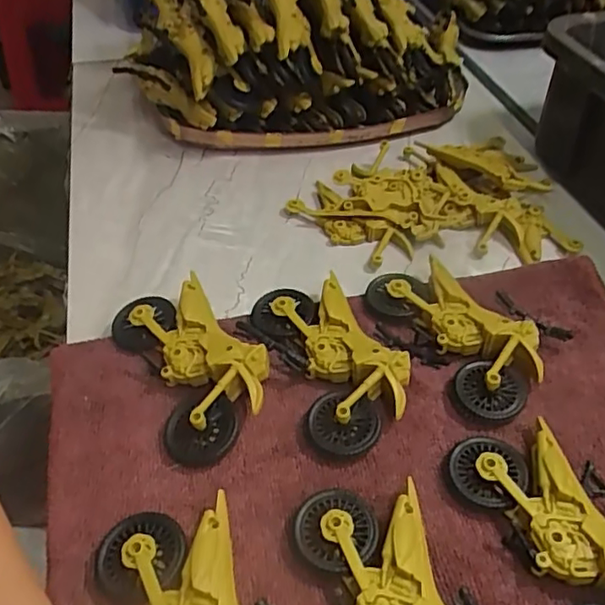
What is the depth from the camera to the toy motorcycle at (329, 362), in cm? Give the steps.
Edge pixels: (323, 283), (374, 444)
True size parallel to the image plane ~ 9.3 cm
Size in pixels = sqrt((374 - 323)**2 + (444 - 283)**2) = 169 px
Focal length ~ 600 px
Depth = focal length * true size / size in pixels = 600 * 9.3 / 169 = 33.0 cm
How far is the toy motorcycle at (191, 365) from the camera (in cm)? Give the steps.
Edge pixels: (139, 298), (219, 461)
True size parallel to the image plane ~ 9.9 cm
Size in pixels = sqrt((219 - 139)**2 + (461 - 298)**2) = 182 px
Depth = focal length * true size / size in pixels = 600 * 9.9 / 182 = 32.6 cm
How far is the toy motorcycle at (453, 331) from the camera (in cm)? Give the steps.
Edge pixels: (384, 284), (541, 381)
True size parallel to the image plane ~ 10.7 cm
Size in pixels = sqrt((541 - 384)**2 + (381 - 284)**2) = 185 px
Depth = focal length * true size / size in pixels = 600 * 10.7 / 185 = 34.7 cm
